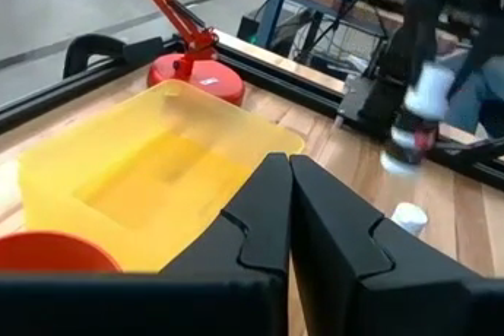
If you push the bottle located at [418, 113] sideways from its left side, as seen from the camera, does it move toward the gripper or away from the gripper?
away from the gripper
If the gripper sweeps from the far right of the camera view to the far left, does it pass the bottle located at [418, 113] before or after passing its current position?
before
